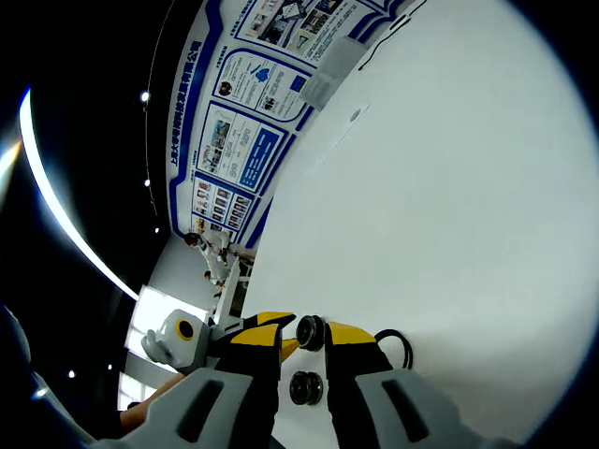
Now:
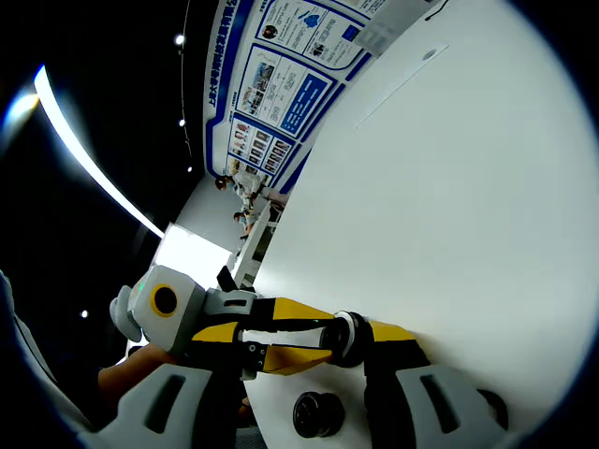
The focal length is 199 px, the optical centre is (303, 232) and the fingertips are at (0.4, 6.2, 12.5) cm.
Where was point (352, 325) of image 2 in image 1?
[313, 323]
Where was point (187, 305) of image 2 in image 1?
[200, 333]
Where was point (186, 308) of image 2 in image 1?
[200, 335]
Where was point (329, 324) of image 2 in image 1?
[301, 323]
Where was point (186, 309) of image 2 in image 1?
[200, 336]
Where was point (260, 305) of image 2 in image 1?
[248, 321]
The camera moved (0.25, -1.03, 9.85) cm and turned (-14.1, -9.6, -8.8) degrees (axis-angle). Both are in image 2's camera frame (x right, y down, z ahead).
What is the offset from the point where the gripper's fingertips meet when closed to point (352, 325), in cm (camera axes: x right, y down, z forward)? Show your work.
Same point in image 1: (313, 323)
Lens distortion: small
Corrected for the turn = (313, 323) rotated by (14.1, 9.6, 8.8) degrees = (335, 273)
Disparity in y = 273 - 325 = -52 px
Pixels from centre = 273 - 232 = 41 px
Depth = (focal length · move down - pixels from centre · move ahead) / disparity = (199 · (-1.03) - 41 · 9.85) / (-52) = (-204.97 - 403.85) / (-52) = -608.82 / (-52) = 11.7 cm
Right of the camera ≈ 3.2 cm
Down from the camera ≈ 6.1 cm
Offset = (right, down, depth) - fingertips = (3.2, 6.1, 11.7) - (0.4, 6.2, 12.5) = (2.8, -0.1, -0.8) cm
Between the fingers? maybe
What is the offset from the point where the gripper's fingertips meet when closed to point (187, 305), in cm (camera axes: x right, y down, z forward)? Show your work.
Same point in image 1: (200, 333)
Lens distortion: too large to triangulate
Depth ≈ 14.4 cm
Right of the camera ≈ -10.2 cm
Down from the camera ≈ 6.4 cm
Offset = (right, down, depth) - fingertips = (-10.2, 6.4, 14.4) - (0.4, 6.2, 12.5) = (-10.6, 0.2, 1.9) cm
Between the fingers? no
